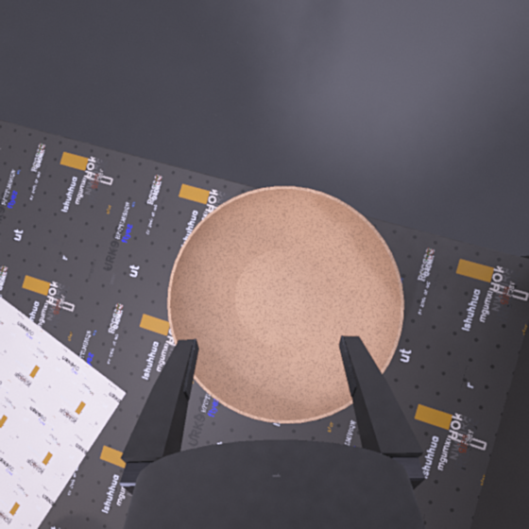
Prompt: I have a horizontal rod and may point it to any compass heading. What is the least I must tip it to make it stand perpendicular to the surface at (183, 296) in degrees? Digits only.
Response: 25

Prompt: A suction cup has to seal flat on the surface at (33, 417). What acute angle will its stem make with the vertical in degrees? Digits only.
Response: 0

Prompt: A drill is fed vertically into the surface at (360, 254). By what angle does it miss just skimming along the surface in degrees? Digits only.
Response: 40

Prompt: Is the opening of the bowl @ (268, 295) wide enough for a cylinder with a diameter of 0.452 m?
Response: no

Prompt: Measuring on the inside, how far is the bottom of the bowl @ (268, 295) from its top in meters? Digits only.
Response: 0.065

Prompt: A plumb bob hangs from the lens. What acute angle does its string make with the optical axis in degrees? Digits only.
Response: 6

